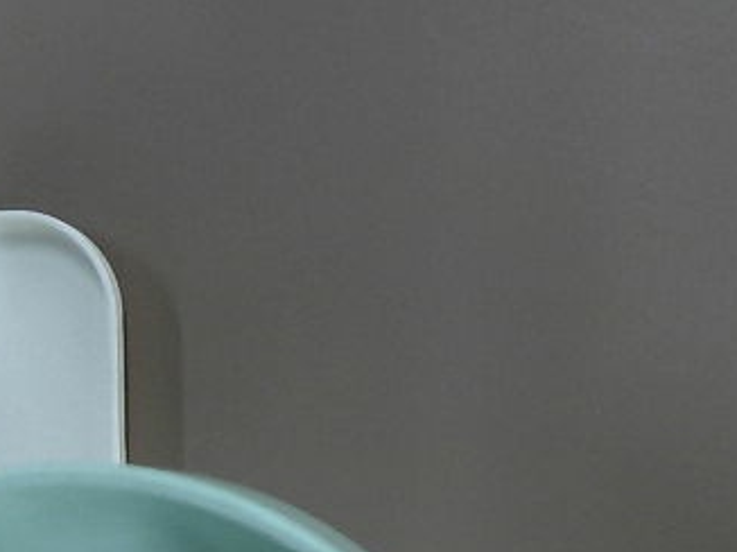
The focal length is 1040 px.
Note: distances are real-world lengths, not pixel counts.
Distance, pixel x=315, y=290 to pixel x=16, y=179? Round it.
11 centimetres
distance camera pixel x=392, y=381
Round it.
35 centimetres
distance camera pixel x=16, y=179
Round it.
38 centimetres
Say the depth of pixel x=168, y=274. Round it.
37 centimetres
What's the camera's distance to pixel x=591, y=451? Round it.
33 centimetres
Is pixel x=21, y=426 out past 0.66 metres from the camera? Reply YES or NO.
NO
